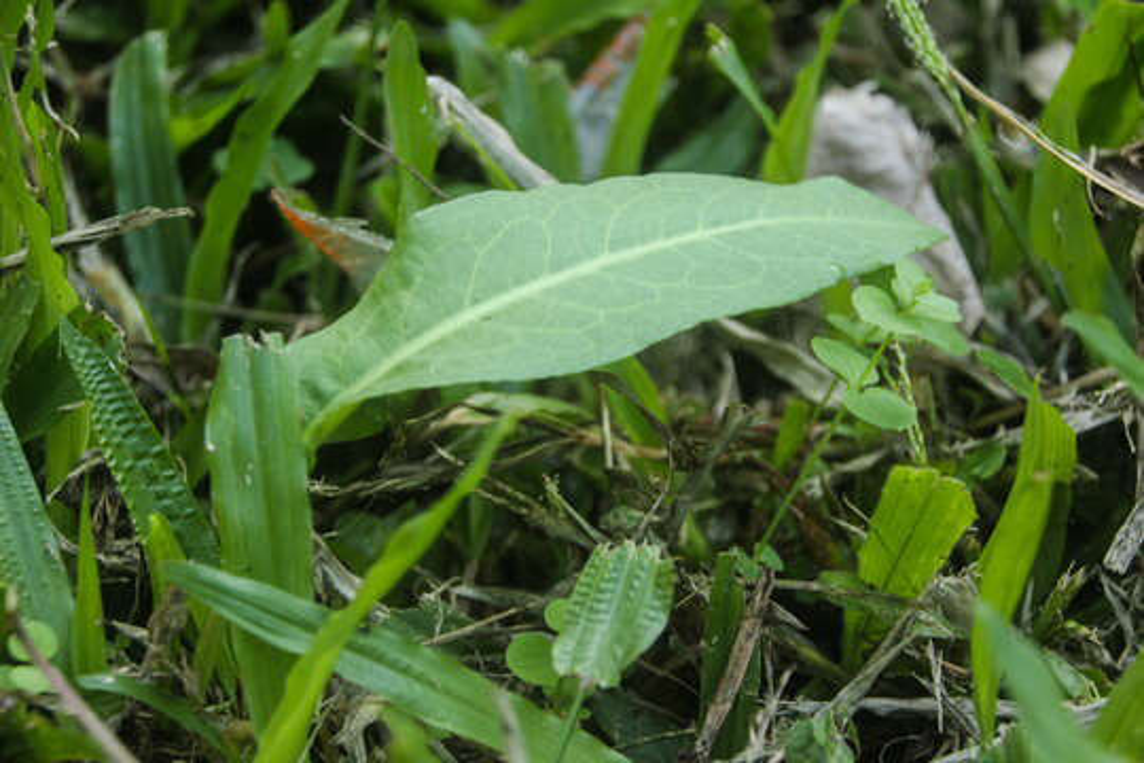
(1) the depth at point (823,272), in cm? Round it.
Solution: 21
(2) what is distance between the small green seedling at pixel (890,333) and the large green leaf at pixel (587,276)
Answer in cm. Round it.
Solution: 4
(3) For this image, determine the depth of the small green seedling at pixel (890,333). Answer in cm. Round it.
Solution: 22
